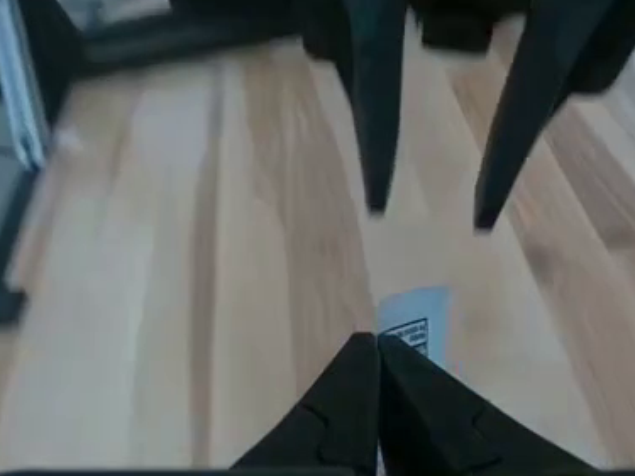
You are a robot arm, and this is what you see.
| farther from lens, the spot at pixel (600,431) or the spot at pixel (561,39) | The spot at pixel (600,431) |
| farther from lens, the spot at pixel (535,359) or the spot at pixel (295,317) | The spot at pixel (295,317) |
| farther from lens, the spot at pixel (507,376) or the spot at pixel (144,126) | The spot at pixel (144,126) |
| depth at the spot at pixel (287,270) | 32.8 centimetres |
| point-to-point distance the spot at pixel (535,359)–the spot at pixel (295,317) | 12.6 centimetres |
